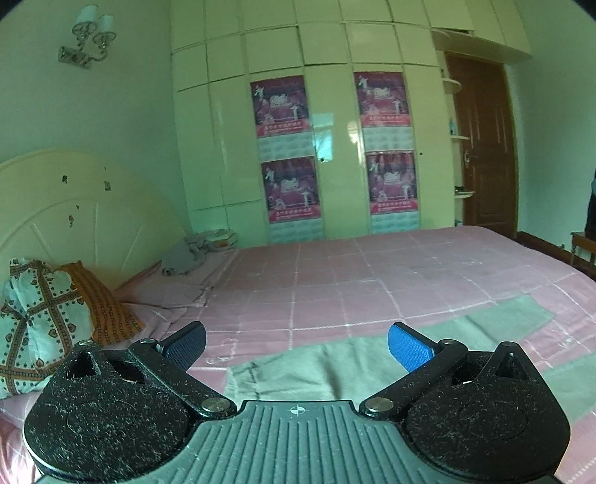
How far does pixel (304, 131) lie from the point of view of this shot?
Answer:
2.04 m
Could you work out the distance between pixel (380, 97) and pixel (208, 122)?
Answer:
1.39 m
What's the depth to pixel (527, 283)?
Answer:
0.76 m
In terms of distance from the camera, does pixel (138, 327) exceed pixel (421, 53)? Answer yes or no.
Answer:
no
Straight-line distance, pixel (304, 131) to pixel (175, 288)?
Answer:
1.57 m
Is pixel (208, 122) more remote from the camera than pixel (175, 288)? Answer yes or no.
Answer:
yes
